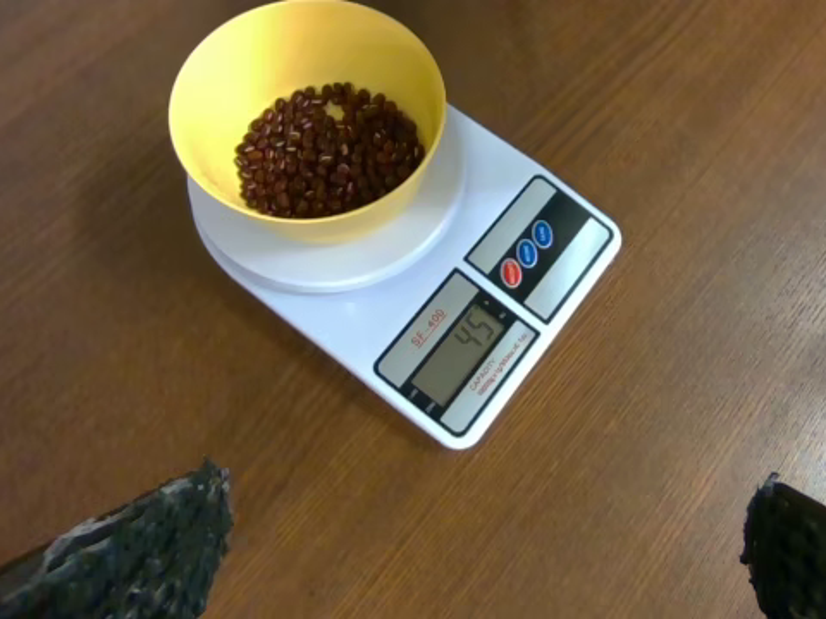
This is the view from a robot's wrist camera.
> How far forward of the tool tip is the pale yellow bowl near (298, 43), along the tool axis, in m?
0.238 m
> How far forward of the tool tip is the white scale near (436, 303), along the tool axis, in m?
0.187 m
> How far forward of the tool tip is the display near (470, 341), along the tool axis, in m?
0.177 m
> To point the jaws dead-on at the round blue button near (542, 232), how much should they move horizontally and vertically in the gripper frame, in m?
right by 0.026 m, down by 0.024 m
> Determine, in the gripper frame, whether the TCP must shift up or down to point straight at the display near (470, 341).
down
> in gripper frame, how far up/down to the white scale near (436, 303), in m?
down by 0.050 m
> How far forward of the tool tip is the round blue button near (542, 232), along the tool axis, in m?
0.222 m
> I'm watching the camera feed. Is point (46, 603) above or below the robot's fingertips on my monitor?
below
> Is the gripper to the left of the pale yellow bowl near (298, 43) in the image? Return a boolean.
false
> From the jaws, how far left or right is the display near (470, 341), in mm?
left by 12 mm
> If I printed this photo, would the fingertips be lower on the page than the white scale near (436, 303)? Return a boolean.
true
